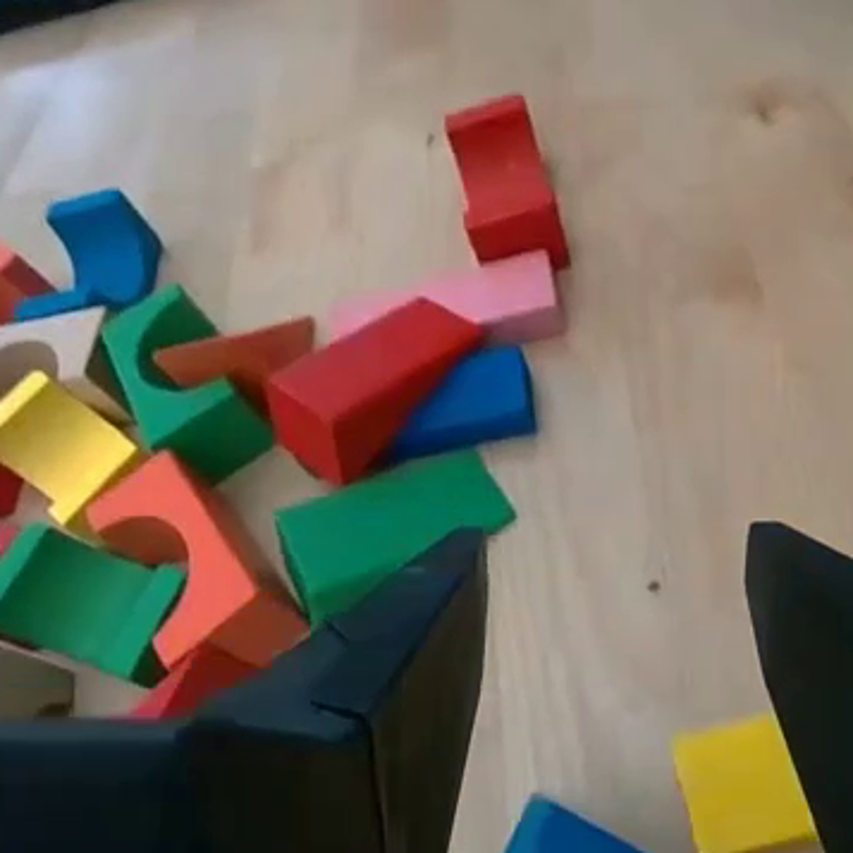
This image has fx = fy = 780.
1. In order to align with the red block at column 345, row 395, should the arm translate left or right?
Left
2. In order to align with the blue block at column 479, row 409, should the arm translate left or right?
Left
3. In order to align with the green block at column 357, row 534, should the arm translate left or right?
Left
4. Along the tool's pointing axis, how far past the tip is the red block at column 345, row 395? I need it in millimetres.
106 mm
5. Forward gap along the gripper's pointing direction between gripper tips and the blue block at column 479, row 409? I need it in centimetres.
11.9 cm
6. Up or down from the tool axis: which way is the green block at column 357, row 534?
Down
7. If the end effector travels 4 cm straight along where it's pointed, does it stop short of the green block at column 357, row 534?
Yes
